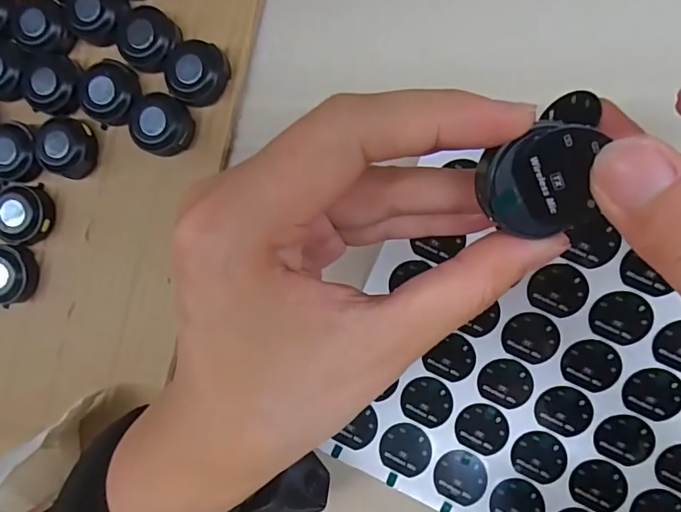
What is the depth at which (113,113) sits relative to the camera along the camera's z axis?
0.798ft

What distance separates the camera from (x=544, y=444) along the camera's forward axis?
226mm

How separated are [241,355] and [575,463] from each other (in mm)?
183

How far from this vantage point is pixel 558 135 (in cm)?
11.6

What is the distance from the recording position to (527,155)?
4.72 inches

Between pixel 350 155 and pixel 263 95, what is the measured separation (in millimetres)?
152

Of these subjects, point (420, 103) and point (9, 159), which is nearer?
point (420, 103)

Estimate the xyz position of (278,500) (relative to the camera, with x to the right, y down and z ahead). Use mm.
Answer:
(-24, 96, 190)

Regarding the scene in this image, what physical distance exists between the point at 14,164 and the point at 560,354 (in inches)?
11.25

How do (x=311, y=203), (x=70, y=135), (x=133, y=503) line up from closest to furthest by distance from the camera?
(x=311, y=203) → (x=133, y=503) → (x=70, y=135)

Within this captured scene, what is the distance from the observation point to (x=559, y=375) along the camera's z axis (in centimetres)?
22.1

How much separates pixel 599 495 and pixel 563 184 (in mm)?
175

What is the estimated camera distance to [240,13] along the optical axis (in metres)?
0.24

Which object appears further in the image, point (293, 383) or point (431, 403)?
point (431, 403)

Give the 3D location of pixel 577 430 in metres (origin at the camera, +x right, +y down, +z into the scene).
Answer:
(0.109, 0.080, 0.222)

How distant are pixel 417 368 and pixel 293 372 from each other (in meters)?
0.12

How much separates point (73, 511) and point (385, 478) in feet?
0.43

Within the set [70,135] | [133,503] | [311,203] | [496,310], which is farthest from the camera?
[70,135]

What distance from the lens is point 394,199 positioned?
0.459 ft

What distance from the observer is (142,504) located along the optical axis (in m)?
0.16

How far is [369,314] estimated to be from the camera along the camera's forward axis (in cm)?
12.9

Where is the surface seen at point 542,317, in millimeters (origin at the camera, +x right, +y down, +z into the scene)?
(91, 28, 217)

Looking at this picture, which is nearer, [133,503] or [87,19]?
[133,503]
